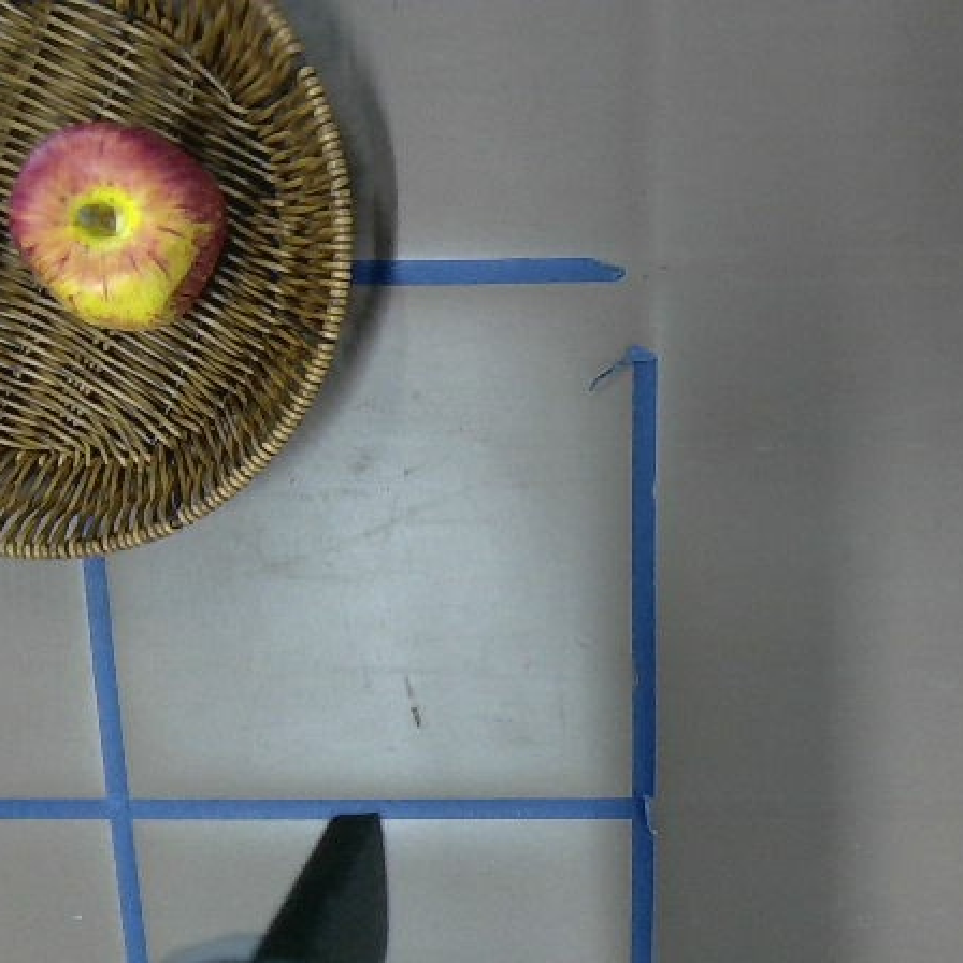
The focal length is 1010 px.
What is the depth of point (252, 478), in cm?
38.2
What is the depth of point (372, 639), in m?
0.437
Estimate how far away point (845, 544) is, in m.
0.426
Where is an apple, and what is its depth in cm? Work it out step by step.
Position in the image: (119, 220)
Edge pixels: (63, 301), (169, 142)
Apparent size = sqrt((169 - 63)**2 + (301 - 142)**2) = 191 px
Actual size ~ 6.5 cm
Distance = focal length * actual size / apparent size = 1010 * 6.5 / 191 = 34.4 cm
